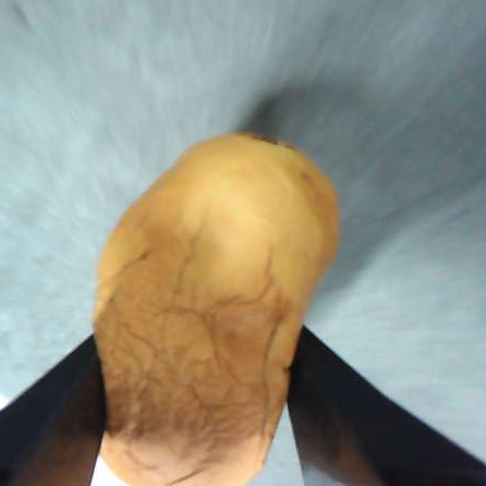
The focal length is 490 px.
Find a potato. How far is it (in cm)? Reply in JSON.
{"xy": [213, 312], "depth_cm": 9.8}
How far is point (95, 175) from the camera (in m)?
0.179
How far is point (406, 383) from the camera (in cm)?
18.0
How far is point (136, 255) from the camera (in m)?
0.105
